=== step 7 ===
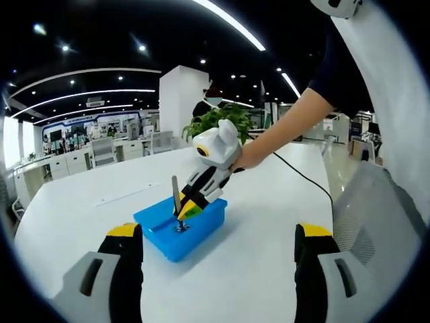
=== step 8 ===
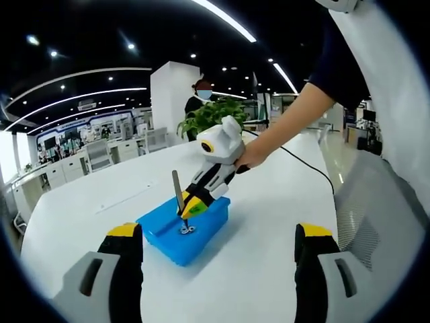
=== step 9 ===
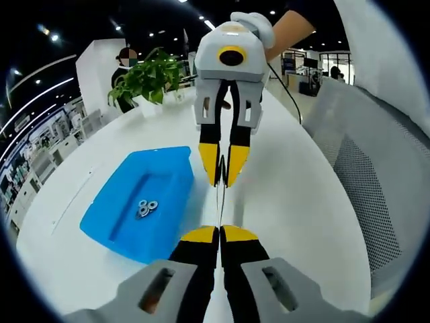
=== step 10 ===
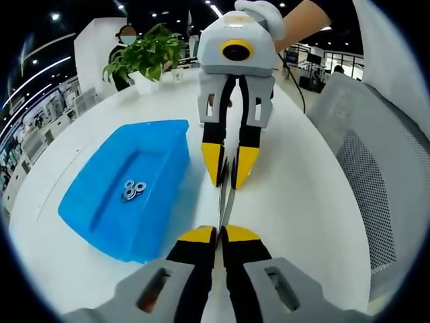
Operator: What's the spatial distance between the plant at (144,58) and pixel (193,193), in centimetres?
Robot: 58.1 centimeters
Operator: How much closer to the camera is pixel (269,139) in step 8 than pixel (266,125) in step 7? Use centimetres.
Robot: 172.5 centimeters
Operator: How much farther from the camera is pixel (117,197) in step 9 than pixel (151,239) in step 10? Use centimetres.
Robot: 8.4 centimeters
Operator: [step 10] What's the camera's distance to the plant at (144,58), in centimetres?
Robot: 40.1 centimeters
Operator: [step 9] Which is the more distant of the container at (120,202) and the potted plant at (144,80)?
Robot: The potted plant
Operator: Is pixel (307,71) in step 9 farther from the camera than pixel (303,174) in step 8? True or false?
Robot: True
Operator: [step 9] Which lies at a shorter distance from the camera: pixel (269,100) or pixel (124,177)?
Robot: Pixel (124,177)
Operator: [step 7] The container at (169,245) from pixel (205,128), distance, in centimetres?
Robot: 66.1 centimeters
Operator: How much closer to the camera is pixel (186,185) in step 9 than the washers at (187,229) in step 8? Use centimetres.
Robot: 7.0 centimeters
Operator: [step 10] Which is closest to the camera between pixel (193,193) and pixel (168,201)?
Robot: Pixel (168,201)
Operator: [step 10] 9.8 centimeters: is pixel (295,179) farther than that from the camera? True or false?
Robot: True
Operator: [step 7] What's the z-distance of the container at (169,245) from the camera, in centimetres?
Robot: 17.0 centimeters
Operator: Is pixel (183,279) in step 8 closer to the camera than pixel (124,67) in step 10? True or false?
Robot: True
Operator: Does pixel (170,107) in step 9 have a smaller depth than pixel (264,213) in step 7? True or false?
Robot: False
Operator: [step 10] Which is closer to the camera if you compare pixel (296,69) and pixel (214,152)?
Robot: Pixel (214,152)
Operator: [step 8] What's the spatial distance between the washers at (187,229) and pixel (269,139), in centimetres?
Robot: 25.1 centimeters
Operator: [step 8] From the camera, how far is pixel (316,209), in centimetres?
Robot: 27.7 centimeters
